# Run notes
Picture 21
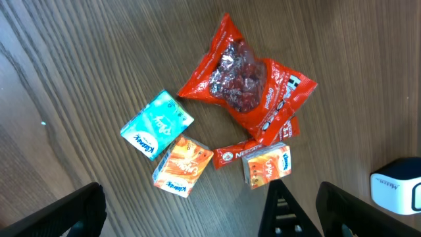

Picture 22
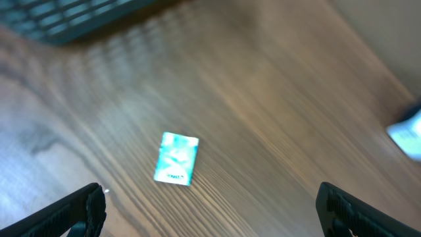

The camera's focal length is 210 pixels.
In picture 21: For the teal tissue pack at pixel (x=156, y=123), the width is 5.1 centimeters.
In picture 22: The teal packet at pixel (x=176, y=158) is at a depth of 32.4 centimeters.
